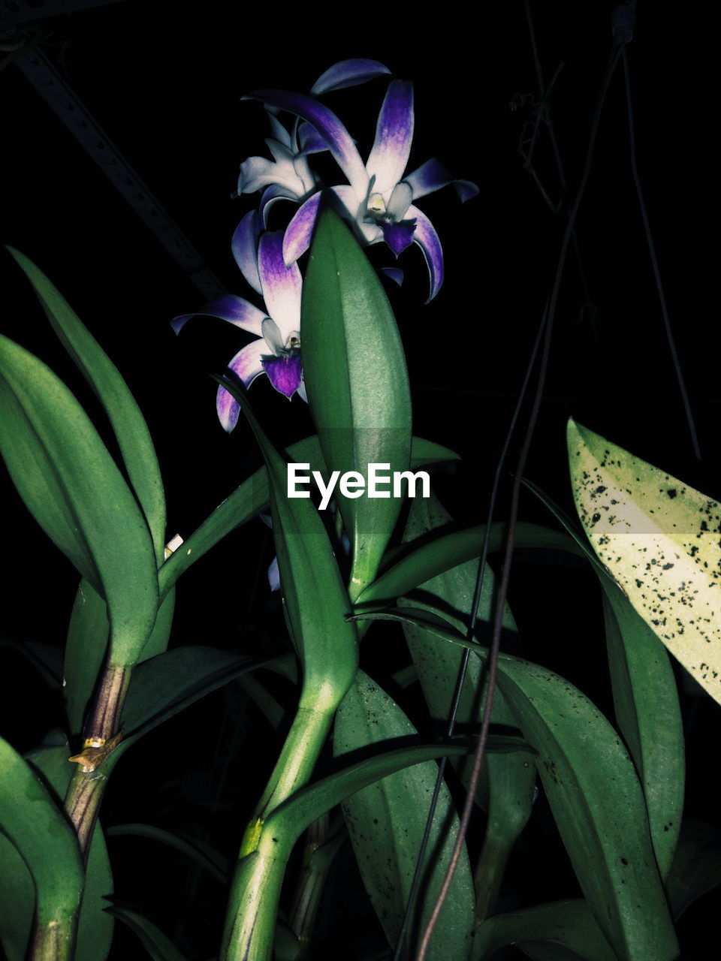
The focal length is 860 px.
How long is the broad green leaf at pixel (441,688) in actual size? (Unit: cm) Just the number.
14.9

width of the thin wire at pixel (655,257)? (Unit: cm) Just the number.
0.2

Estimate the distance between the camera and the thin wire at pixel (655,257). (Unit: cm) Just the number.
26.3

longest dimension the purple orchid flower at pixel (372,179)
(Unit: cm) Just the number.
8.1

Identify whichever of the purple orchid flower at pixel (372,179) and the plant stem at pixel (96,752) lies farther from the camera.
purple orchid flower

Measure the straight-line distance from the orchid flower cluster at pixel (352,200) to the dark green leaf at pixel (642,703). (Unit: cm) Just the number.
18.5

